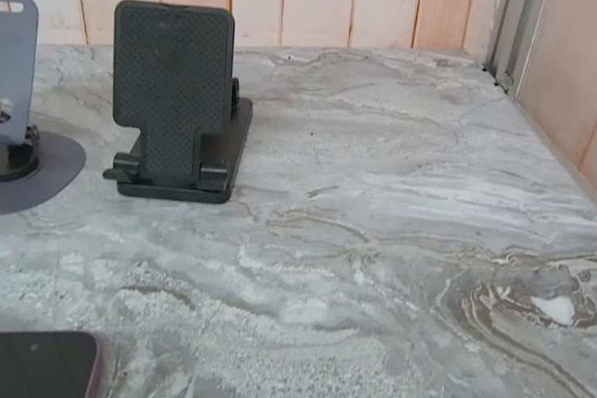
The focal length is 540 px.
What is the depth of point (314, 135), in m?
0.405
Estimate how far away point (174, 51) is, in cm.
31.2
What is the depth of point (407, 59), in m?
0.526
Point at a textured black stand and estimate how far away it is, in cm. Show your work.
Pixel: (175, 84)
Edges: (173, 198), (187, 6)
Apparent size = sqrt((187 - 173)^2 + (198 - 6)^2) = 193 px
Real size ≈ 10.7 cm
Distance from the camera = focal length * real size / apparent size = 540 * 10.7 / 193 = 29.9 cm
